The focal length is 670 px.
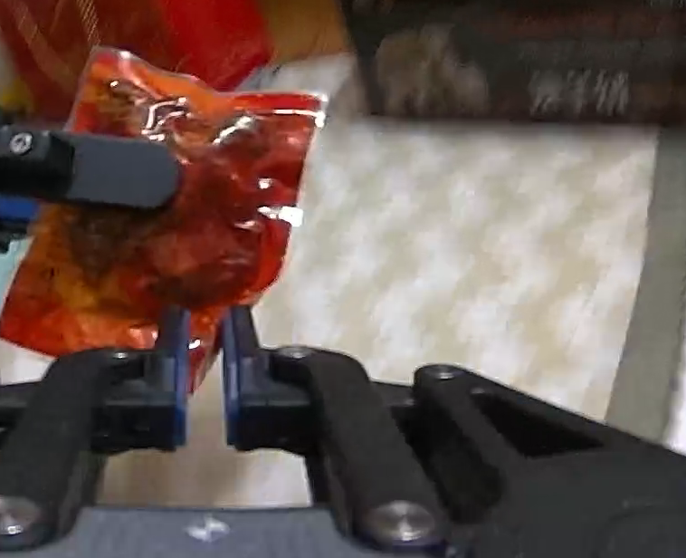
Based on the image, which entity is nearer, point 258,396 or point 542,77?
point 258,396

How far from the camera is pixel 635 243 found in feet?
0.718

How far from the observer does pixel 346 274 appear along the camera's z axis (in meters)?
0.257

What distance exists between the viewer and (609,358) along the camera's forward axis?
18.5 centimetres

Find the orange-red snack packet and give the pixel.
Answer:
[166,206]

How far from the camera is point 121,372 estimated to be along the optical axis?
9.7 cm

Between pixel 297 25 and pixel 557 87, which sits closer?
pixel 557 87

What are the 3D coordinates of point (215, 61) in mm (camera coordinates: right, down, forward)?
(-88, -153, 451)

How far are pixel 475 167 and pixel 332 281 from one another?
0.087 m

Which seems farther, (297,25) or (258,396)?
(297,25)

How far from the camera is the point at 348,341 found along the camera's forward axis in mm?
227

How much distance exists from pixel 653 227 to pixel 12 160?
0.203 meters

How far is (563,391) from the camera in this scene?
0.597 feet

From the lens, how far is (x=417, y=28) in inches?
12.13

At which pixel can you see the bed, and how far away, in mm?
[474, 233], 254 mm

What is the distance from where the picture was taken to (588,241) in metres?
0.228

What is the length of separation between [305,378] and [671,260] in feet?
0.514

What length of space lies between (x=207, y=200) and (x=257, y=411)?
75 millimetres

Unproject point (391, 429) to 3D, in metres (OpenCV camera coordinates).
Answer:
(0.006, 0.018, 0.080)
